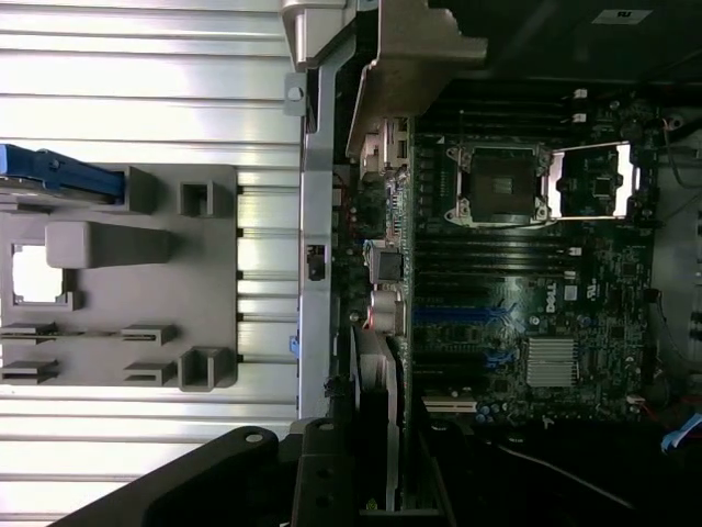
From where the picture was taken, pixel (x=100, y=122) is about 16 in away.
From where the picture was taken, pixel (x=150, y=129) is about 16 in away.
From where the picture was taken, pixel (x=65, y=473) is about 16 in away.
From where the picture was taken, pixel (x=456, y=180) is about 15 in away.
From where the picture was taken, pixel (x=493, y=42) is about 12 in away.
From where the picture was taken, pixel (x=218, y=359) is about 15 in away.
